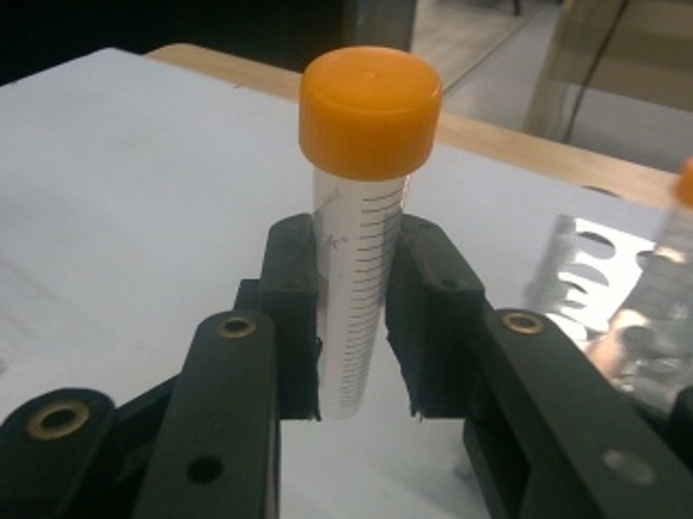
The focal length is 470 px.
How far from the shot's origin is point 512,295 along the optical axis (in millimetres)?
280

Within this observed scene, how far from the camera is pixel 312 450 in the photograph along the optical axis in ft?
0.669

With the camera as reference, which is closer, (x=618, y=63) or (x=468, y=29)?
(x=618, y=63)

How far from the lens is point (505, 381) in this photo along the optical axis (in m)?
0.068

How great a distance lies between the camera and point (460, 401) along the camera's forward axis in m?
0.086

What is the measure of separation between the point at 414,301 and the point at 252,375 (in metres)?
0.035

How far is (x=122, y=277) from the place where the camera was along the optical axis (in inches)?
10.70

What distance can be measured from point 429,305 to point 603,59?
4.805 ft

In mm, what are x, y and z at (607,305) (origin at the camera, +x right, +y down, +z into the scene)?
(95, 17, 178)

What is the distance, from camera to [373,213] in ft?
0.251

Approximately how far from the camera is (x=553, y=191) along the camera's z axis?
0.360 m

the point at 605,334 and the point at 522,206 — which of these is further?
the point at 522,206

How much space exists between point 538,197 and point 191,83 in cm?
35.1

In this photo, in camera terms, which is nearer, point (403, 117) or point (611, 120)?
point (403, 117)

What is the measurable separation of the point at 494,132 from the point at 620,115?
184.3 centimetres

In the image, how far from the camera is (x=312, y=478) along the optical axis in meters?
0.195

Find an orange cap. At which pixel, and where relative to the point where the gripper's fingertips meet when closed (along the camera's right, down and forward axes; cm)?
[371,117], offset (0.1, -2.7, -5.3)

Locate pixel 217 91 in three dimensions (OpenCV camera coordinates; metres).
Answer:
(-0.129, -0.167, 0.461)
